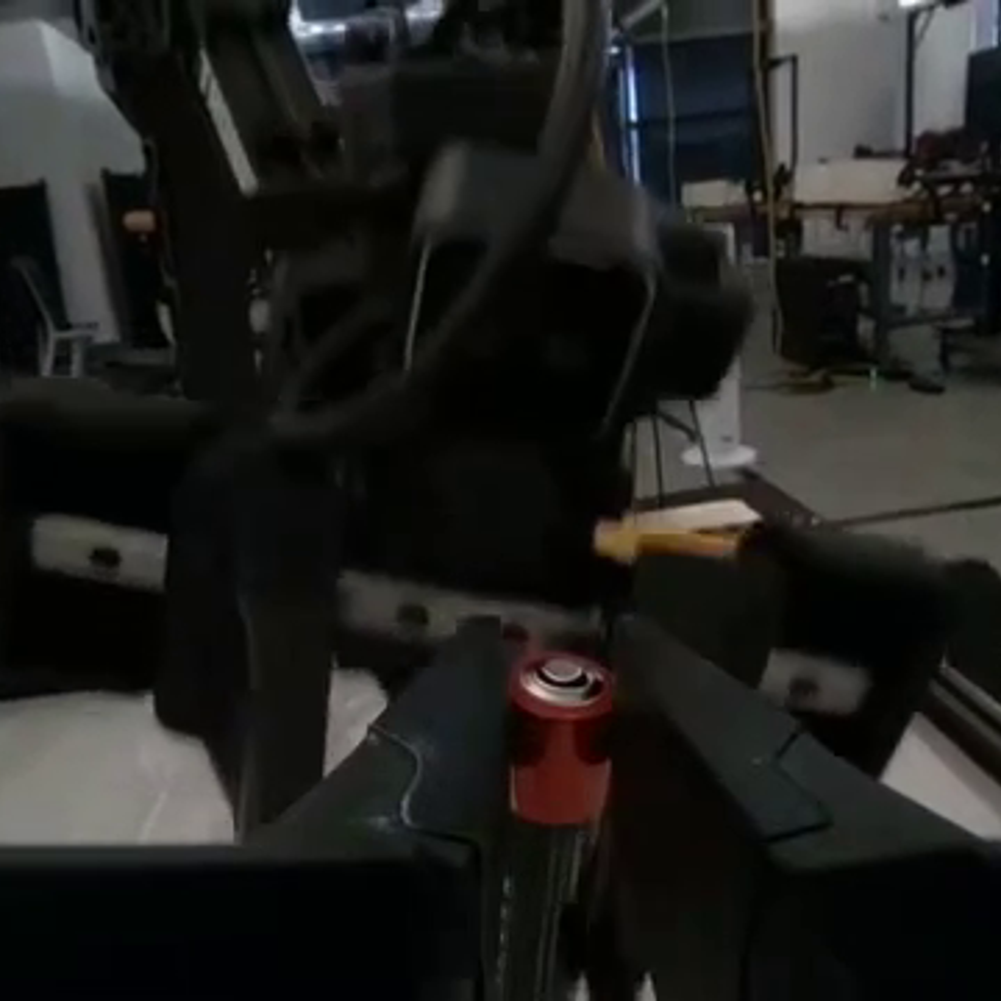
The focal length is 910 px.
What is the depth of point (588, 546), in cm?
18.5
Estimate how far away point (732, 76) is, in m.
5.009
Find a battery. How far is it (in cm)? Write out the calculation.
Position in the image: (563, 690)
Endpoints: (563, 654), (563, 824)
Size in the image = 824 - 654 = 170 px
Physical size ≈ 1.8 cm
Distance = focal length · physical size / size in the image = 910 · 1.8 / 170 = 9.6 cm
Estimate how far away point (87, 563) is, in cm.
17.8
